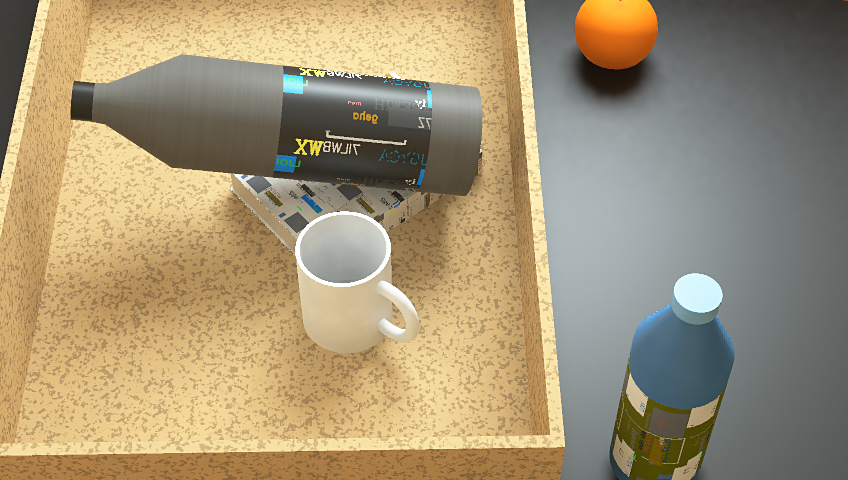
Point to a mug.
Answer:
(353, 304)

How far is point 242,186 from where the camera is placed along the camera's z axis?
117.7 cm

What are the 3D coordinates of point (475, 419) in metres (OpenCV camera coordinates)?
(0.038, 0.134, 1.061)

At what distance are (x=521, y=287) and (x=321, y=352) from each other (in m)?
0.17

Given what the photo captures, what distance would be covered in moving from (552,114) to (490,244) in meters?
0.16

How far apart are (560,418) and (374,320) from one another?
204 millimetres

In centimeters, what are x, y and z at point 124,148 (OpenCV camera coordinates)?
(-25.9, -7.9, 122.7)

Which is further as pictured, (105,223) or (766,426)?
(105,223)

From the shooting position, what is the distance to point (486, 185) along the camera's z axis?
1.20 m

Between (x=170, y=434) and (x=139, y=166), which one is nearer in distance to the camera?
(x=170, y=434)

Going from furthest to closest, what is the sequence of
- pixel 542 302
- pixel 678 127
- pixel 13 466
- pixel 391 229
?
pixel 678 127 → pixel 391 229 → pixel 542 302 → pixel 13 466

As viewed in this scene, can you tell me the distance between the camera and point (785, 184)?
120.8cm

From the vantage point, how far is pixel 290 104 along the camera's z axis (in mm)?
1071

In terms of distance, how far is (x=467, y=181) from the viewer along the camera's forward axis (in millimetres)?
1111

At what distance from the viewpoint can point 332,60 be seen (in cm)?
129.4

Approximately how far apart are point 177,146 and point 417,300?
22.4 cm

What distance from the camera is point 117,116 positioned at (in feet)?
3.52

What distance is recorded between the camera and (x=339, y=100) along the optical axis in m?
1.08
